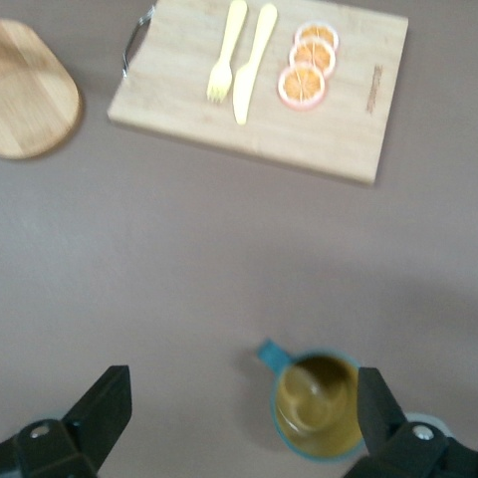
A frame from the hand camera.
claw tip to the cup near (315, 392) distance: 0.237 m
